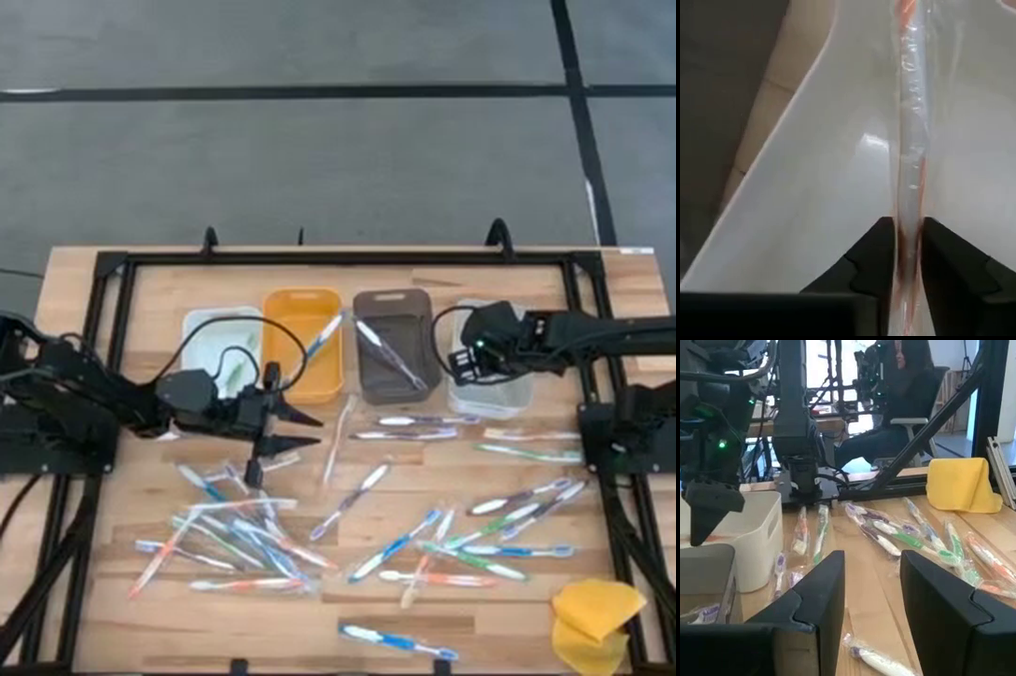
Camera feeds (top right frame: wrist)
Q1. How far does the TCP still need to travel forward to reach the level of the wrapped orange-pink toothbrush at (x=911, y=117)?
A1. about 6 cm

